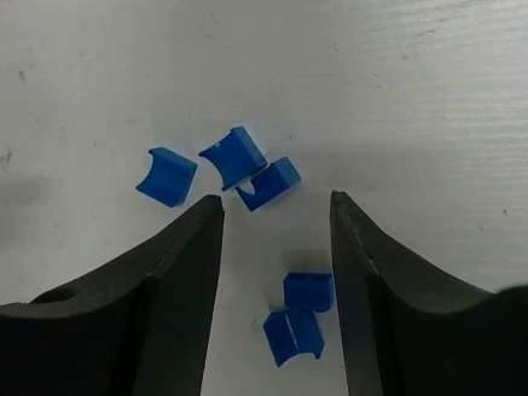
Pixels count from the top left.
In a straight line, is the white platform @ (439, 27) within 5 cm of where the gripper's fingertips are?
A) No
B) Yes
A)
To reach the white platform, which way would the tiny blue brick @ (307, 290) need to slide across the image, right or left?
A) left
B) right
B)
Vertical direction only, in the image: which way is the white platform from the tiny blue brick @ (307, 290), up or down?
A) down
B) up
B)
